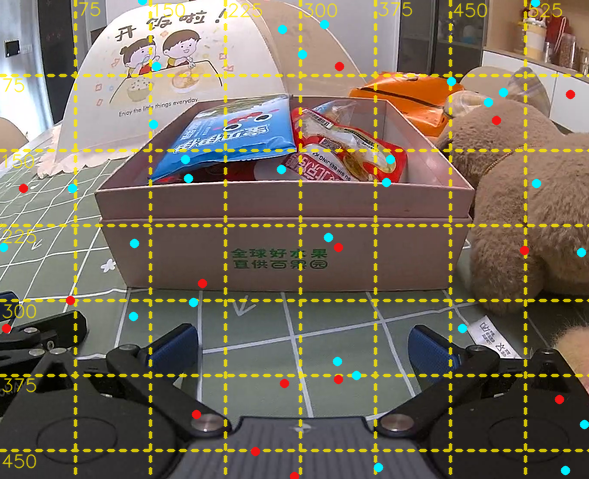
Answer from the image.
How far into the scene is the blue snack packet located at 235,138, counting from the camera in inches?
~7.5 inches

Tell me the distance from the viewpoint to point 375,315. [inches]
~6.3 inches

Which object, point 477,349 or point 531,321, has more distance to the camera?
point 531,321

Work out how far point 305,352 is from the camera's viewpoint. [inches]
~5.7 inches

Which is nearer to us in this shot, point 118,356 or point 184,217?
point 118,356

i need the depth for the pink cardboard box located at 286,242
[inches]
~6.1 inches

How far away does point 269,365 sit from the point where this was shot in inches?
~5.5 inches

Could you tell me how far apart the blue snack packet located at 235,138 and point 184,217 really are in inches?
~2.7 inches

